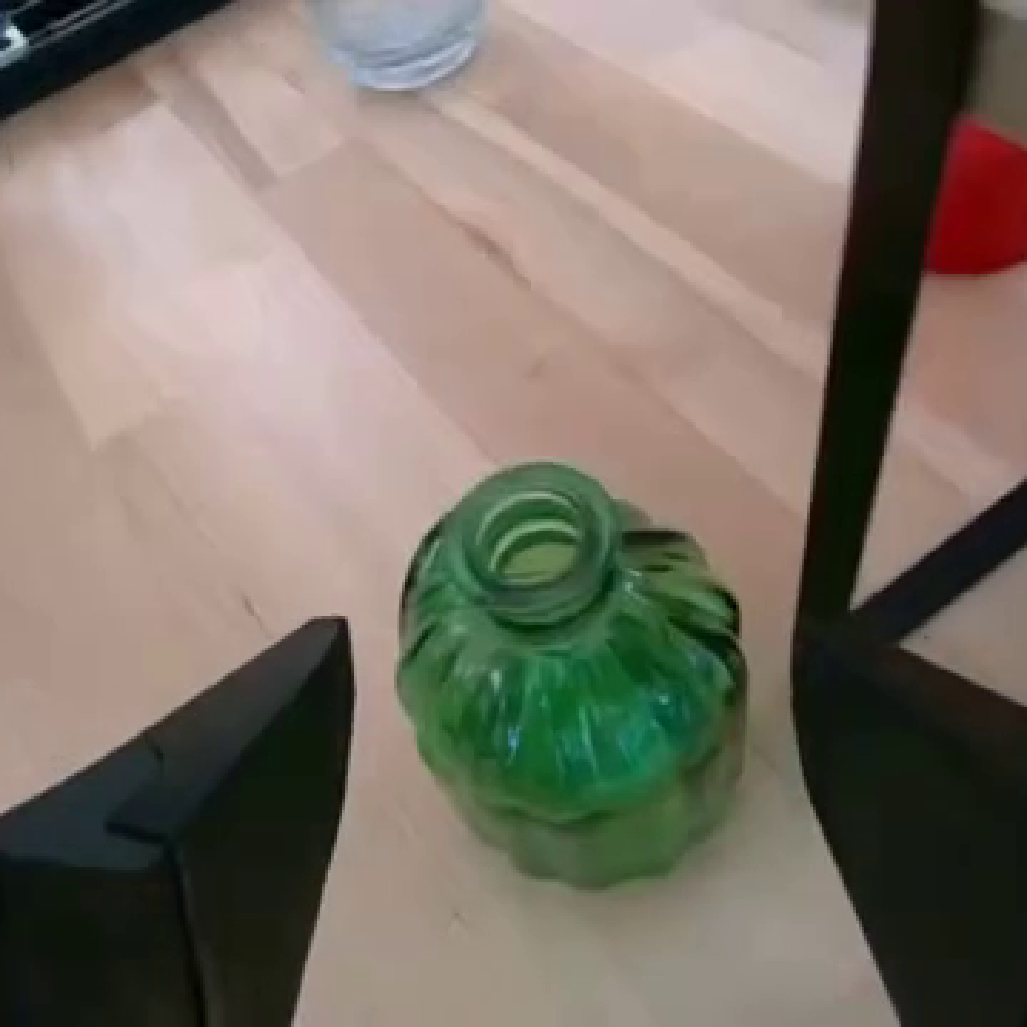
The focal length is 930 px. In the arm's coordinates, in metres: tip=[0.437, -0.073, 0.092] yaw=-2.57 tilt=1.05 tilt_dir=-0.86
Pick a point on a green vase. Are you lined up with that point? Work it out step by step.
Green vase: pixel (571, 668)
Spot straight below the gripper: (618, 847)
Offset right in the image: about -0.001 m
Offset up in the image: about 0.020 m
Image right, in the arm's axes = (cos(yaw), sin(yaw)) = (cos(-2.57), sin(-2.57)) = (-0.841, -0.541)
Image up, in the arm's axes = (-sin(yaw), cos(yaw)) = (0.541, -0.841)
Move = offset right * image right + offset up * image up = -0.001 * (-0.841, -0.541) + 0.020 * (0.541, -0.841) = (0.012, -0.016) m
New position = tip + move = (0.437, -0.073) + (0.012, -0.016) = (0.449, -0.089) m
Distance to move = sqrt(0.012^2 + (-0.016)^2) = 0.02000 m
Lined up (within 0.02 m)? 0.02000 >= 0.02, so no
